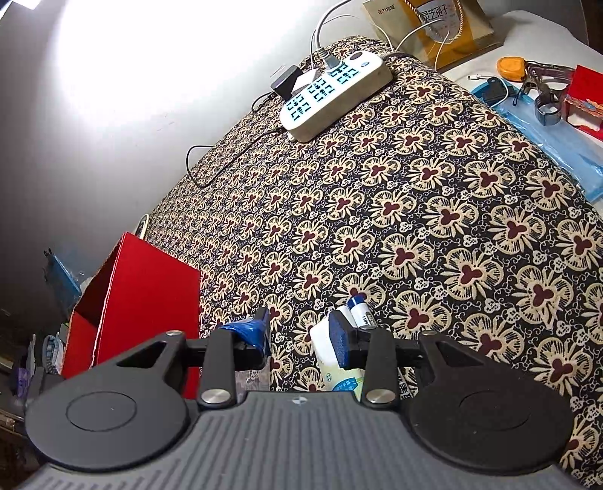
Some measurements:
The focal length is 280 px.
Q: Which one is closer up, the point at (97,210) or the point at (144,51)? Answer in a sentence.
A: The point at (144,51) is the nearer one.
Q: Which is the far one, the point at (403,134) or the point at (213,254)? Answer in a sentence.
A: The point at (213,254) lies farther out.
Q: quick check: the point at (351,305) or the point at (209,278) closer to cam? Answer in a sentence.
A: It's the point at (351,305).
Q: From where this photo was taken, how far away is the point at (524,121)? Tell me briefly.
A: Estimated at 28 cm.
